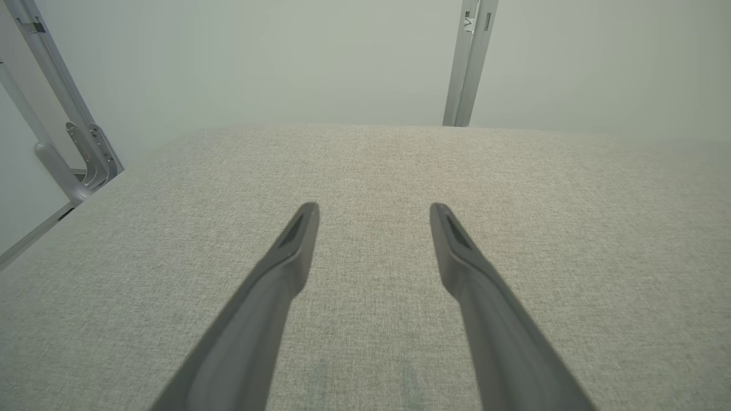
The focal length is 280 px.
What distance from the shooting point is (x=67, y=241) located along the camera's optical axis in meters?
0.236

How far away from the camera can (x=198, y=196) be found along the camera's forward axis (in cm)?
27.8

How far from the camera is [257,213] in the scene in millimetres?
255

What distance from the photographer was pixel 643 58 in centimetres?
62.5

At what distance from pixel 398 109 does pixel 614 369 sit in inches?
25.56

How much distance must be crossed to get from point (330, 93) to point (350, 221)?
531 millimetres

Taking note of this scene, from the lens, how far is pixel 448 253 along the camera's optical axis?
8.4 cm

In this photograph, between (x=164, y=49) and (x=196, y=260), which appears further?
(x=164, y=49)

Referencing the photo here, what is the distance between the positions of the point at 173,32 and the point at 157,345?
2.331 feet

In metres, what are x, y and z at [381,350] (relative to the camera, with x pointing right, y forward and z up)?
(0.009, 0.164, -0.092)

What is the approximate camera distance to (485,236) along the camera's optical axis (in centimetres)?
22.9

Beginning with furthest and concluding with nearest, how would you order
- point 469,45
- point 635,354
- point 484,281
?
point 469,45 > point 635,354 > point 484,281

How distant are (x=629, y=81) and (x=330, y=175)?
0.819 m

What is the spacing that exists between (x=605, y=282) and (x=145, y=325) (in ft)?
1.040

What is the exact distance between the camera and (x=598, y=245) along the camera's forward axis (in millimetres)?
221

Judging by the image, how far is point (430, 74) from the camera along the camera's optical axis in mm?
661

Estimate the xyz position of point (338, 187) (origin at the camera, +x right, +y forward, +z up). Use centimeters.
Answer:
(-2.7, 28.4, 0.9)

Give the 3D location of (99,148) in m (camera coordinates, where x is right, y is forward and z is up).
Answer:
(-0.760, 0.761, 0.136)

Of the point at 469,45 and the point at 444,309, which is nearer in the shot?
the point at 444,309

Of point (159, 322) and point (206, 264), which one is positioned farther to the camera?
point (206, 264)

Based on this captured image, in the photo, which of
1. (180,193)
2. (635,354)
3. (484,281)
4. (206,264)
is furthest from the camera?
(180,193)

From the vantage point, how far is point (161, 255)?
0.218 meters

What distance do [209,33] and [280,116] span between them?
23.1 cm
